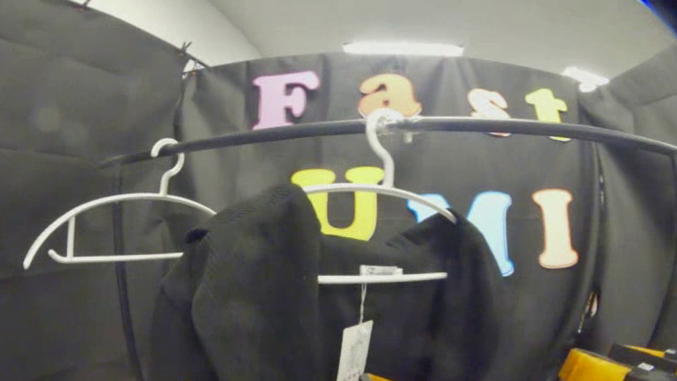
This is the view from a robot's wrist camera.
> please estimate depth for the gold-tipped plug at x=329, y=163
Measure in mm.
Not found.
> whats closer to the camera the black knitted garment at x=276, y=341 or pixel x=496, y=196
The black knitted garment at x=276, y=341.
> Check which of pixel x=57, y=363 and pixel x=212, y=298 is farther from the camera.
Pixel x=57, y=363.
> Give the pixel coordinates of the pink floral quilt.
Pink floral quilt not visible.
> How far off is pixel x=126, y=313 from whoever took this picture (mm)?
463 millimeters.
